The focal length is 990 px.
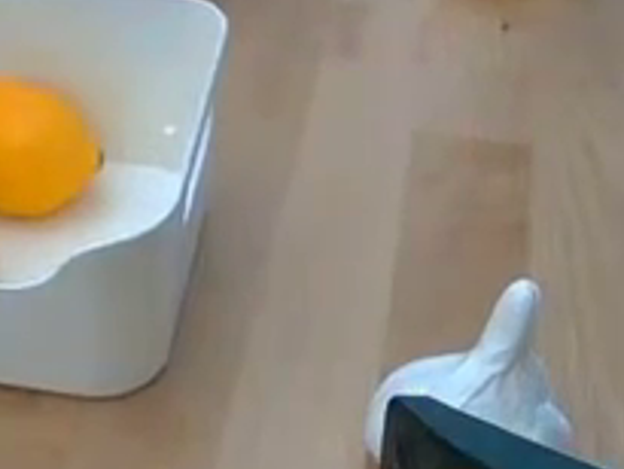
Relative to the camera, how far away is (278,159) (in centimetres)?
43.3

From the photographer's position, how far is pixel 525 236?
1.335ft

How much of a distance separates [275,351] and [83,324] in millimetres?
79

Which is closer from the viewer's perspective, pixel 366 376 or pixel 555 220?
pixel 366 376

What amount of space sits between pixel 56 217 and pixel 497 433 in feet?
1.044

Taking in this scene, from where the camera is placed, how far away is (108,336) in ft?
1.014

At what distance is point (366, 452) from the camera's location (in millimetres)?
327

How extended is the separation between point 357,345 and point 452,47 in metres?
0.196

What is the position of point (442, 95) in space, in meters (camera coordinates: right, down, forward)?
(0.055, -0.061, 0.473)

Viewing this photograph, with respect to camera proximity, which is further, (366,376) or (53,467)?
(366,376)

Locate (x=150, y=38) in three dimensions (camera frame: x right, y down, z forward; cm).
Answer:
(-6.2, -7.5, 37.8)

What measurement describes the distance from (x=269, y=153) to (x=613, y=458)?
184 millimetres

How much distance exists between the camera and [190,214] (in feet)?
1.082

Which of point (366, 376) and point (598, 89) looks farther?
point (598, 89)

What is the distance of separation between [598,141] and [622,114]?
0.024 meters

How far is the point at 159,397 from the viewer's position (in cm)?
33.5

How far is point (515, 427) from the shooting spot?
0.953ft

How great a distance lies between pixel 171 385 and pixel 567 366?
0.438ft

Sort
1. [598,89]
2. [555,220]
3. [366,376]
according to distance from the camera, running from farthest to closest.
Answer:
1. [598,89]
2. [555,220]
3. [366,376]

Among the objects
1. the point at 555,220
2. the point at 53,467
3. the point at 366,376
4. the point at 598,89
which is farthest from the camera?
the point at 598,89

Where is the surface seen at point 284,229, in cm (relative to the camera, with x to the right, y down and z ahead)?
(-1.2, -0.1, 40.2)

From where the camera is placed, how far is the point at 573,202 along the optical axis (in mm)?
422

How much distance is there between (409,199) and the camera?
1.373 ft
